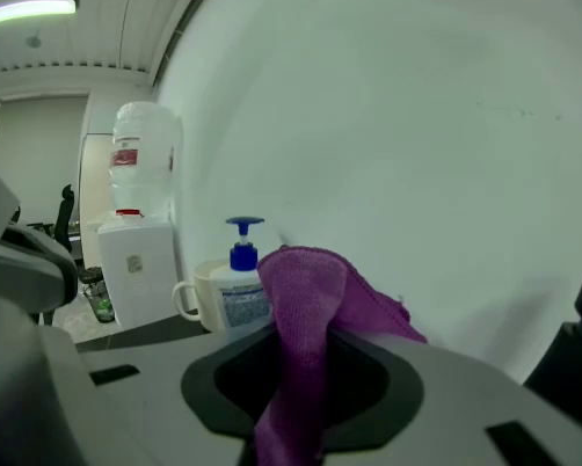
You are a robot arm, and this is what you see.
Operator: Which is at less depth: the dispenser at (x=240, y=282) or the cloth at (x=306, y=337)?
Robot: cloth
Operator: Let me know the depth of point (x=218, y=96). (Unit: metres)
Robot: 0.320
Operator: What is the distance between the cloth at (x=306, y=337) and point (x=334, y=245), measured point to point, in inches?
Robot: 3.9
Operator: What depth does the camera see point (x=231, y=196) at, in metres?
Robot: 0.296
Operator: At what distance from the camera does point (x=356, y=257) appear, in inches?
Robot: 5.9
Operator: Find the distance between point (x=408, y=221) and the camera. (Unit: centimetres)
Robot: 11.5
